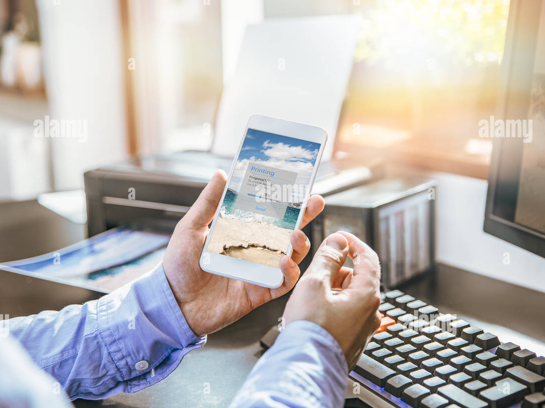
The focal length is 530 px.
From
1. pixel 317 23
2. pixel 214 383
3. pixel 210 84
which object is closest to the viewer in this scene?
pixel 214 383

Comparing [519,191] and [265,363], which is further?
[519,191]

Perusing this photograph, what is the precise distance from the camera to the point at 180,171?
3.10ft

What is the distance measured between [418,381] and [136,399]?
0.32 m

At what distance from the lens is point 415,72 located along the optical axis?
1070 millimetres

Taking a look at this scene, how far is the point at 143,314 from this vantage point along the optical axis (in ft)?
2.03

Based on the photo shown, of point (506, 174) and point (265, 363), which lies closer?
point (265, 363)

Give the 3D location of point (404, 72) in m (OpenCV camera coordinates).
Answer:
(0.29, -0.29, 1.16)

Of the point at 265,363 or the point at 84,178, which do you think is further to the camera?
the point at 84,178

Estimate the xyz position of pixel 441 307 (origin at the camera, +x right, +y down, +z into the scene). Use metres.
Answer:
(0.25, 0.15, 0.77)

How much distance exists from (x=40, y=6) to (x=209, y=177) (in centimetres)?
128

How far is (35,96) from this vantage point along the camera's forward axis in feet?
6.96

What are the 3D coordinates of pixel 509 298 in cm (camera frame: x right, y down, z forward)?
(37, 14, 80)

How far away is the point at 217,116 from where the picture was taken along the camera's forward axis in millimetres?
1095

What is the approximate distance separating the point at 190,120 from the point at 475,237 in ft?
3.32

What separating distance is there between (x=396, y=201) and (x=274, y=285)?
0.32 m

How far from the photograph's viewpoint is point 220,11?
1.39 m

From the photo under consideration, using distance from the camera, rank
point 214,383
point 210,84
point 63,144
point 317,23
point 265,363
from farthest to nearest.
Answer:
point 63,144 > point 210,84 > point 317,23 > point 214,383 > point 265,363

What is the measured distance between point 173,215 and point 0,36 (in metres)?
1.71

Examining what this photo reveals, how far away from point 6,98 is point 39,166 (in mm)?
423

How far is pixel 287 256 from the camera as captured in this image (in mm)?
581

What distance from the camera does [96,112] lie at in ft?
5.81

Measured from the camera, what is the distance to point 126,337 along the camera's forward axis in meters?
0.61
